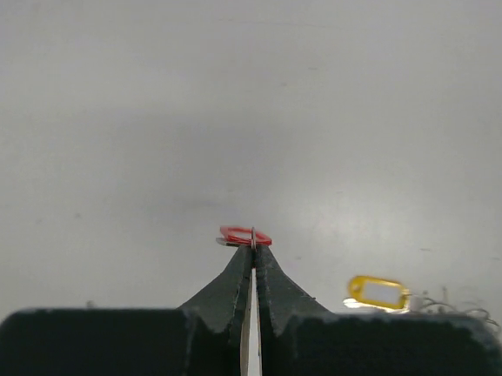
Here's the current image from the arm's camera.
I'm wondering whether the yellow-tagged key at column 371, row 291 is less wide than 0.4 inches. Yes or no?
No
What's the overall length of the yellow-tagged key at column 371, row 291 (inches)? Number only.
2.0
